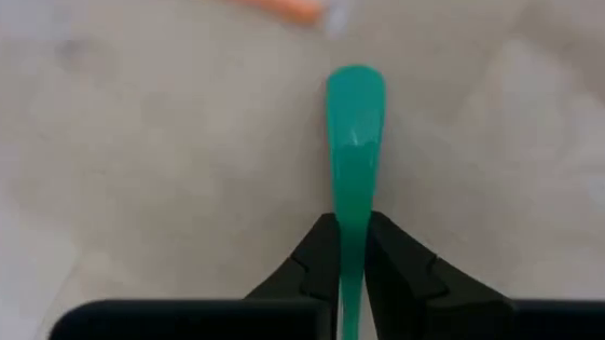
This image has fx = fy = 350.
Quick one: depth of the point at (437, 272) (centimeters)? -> 6.6 centimeters
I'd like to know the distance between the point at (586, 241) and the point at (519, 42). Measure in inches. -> 2.5 inches
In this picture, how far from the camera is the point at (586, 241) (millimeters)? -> 104 millimeters
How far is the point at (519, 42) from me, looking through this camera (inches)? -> 3.9 inches
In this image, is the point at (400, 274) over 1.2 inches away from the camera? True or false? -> true
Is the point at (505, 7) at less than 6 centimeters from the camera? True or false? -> false
